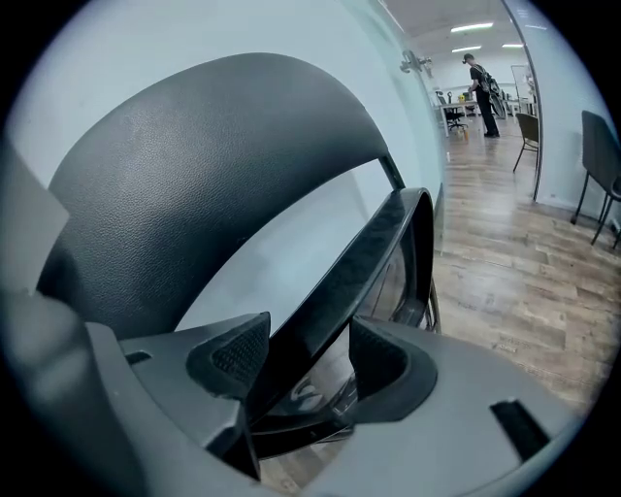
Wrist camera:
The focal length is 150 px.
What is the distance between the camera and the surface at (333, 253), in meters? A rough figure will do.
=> 0.30
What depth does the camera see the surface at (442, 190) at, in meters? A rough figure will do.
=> 0.90
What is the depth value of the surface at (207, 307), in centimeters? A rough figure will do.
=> 17
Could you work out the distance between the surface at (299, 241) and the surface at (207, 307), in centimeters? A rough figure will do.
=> 17
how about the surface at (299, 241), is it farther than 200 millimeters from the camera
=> Yes.
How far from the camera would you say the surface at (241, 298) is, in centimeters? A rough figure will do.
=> 19
